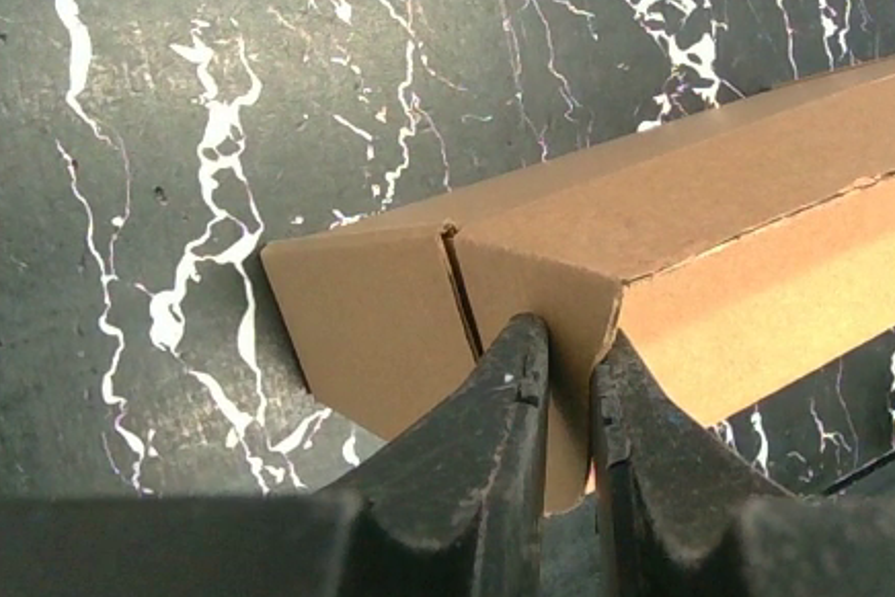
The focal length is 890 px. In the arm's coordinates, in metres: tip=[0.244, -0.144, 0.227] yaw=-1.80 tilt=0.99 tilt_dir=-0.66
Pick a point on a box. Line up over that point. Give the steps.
Box: at (703, 230)
Spot straight below the gripper: (411, 291)
Error right in the image ≈ 0.022 m
Error up in the image ≈ 0.016 m
Image right, in the arm's axes = (cos(yaw), sin(yaw)) = (cos(-1.80), sin(-1.80)) = (-0.227, -0.974)
Image up, in the arm's axes = (-sin(yaw), cos(yaw)) = (0.974, -0.227)
Move = error right × image right + error up × image up = 0.022 × (-0.227, -0.974) + 0.016 × (0.974, -0.227) = (0.011, -0.025) m
Goal = tip + move = (0.244, -0.144) + (0.011, -0.025) = (0.255, -0.169) m
Distance to move = √(0.011² + (-0.025)²) = 0.027 m
Lined up before moving (within 0.02 m)? 0.027 ≥ 0.02, so no
